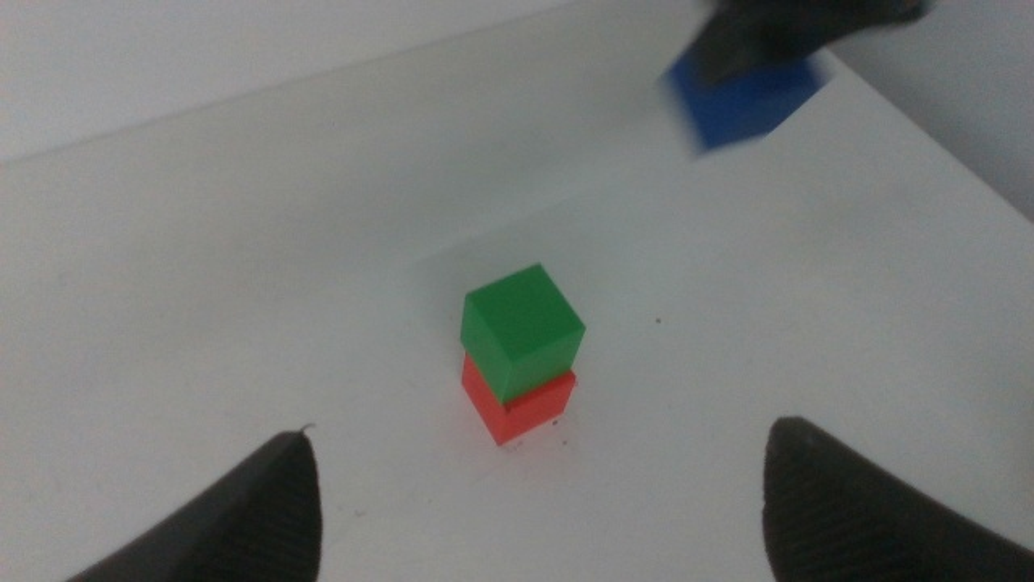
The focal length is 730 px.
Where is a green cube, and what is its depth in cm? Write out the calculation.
Pixel: (522, 332)
Edges: (491, 285), (551, 379)
Size in the image = √((551 − 491)² + (379 − 285)²) = 112 px
Physical size ≈ 6.5 cm
Distance from the camera = focal length × physical size / size in the image = 730 × 6.5 / 112 = 42.4 cm
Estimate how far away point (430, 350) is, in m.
0.493
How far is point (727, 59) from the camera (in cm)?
29.7
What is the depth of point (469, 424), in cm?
46.5
